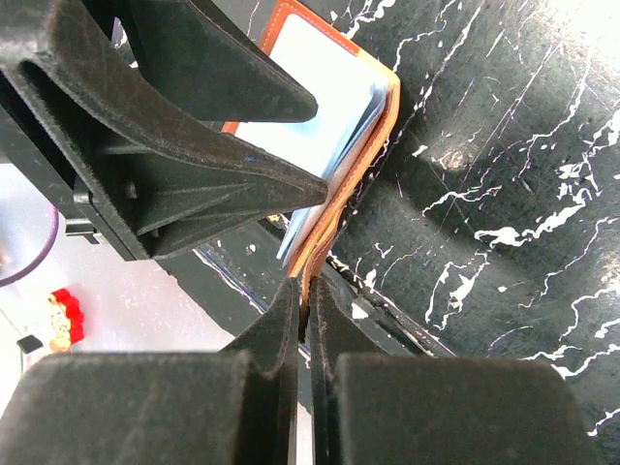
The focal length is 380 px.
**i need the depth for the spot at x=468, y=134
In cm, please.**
About 18.9 cm from the camera.

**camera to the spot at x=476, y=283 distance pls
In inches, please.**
That's 8.3 in.

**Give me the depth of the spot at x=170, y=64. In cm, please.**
It's roughly 15.5 cm from the lens.

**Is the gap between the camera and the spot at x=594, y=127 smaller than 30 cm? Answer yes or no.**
Yes

